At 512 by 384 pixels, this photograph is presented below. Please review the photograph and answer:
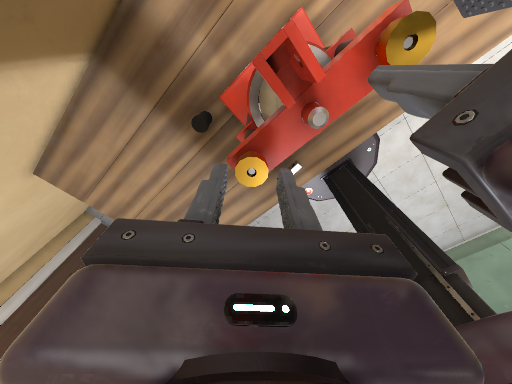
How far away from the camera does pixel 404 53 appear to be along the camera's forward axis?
0.410 feet

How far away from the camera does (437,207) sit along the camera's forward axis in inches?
60.29

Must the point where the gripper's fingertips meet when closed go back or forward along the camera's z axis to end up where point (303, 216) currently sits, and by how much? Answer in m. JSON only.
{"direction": "back", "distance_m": 0.057}

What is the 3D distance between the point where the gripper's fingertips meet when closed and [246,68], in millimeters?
267

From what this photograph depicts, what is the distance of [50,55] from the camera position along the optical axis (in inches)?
10.93

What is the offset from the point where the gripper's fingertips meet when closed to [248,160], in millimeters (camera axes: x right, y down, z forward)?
(-3, -13, 0)

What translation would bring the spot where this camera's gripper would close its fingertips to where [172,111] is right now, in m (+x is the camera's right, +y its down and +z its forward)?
(-0.168, -0.151, 0.232)

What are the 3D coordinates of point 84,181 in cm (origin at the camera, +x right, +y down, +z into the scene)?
(-42.5, -2.6, 48.0)

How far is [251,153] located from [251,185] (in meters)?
0.029

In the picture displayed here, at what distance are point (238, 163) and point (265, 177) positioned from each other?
0.027 m

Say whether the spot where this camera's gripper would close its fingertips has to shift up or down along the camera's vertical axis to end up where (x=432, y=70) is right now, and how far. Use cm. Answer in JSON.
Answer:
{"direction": "up", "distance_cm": 3.9}

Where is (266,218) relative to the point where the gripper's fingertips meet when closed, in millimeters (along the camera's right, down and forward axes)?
(88, 228, 1405)

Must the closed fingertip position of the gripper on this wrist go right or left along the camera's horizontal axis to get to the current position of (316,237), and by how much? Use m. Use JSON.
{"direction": "right", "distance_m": 0.027}

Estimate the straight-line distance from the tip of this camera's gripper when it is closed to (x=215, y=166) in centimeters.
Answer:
3.2

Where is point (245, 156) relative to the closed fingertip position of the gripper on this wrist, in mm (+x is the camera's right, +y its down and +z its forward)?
(-6, -17, 2)

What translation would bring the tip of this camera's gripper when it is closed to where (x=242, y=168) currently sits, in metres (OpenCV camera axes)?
(-0.009, -0.007, 0.004)

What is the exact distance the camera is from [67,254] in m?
1.275

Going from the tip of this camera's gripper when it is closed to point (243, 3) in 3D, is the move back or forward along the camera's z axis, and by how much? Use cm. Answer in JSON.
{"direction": "forward", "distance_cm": 14.6}

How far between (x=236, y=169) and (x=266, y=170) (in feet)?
0.086

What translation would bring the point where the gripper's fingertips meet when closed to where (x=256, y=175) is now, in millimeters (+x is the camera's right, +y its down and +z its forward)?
(3, -1, 8)
